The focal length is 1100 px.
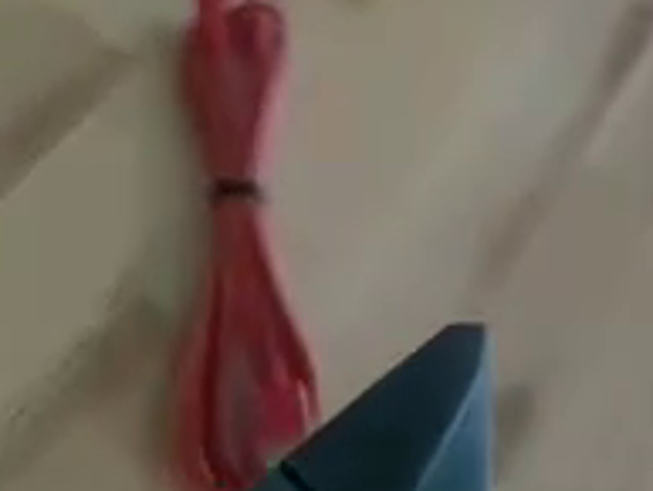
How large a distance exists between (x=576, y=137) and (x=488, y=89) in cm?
3.9

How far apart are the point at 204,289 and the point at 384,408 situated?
235 mm

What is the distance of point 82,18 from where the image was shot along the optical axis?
344 mm

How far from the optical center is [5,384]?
29.8cm

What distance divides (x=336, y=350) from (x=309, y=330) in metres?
0.010

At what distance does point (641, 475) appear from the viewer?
0.358 metres

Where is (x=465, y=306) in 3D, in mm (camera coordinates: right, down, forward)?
(46, 20, 357)

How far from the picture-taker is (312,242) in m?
0.346

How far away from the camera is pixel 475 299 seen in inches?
14.14

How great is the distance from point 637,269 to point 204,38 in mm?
173

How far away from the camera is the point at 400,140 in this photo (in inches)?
14.63

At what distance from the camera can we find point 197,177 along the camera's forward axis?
0.338 meters

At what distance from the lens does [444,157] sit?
0.375 meters

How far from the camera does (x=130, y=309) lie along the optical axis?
31.6cm

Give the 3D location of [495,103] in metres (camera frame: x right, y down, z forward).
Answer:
(0.062, -0.052, 0.393)

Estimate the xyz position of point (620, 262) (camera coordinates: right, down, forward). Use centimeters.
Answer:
(10.7, 0.6, 38.8)
